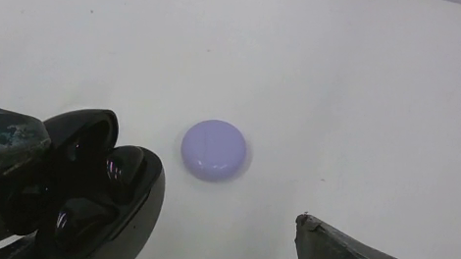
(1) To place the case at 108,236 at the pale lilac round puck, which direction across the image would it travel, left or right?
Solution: Right
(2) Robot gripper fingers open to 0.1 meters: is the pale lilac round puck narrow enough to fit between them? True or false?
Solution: True
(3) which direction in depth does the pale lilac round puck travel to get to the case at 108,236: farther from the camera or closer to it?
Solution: Closer
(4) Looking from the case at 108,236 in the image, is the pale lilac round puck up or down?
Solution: Up
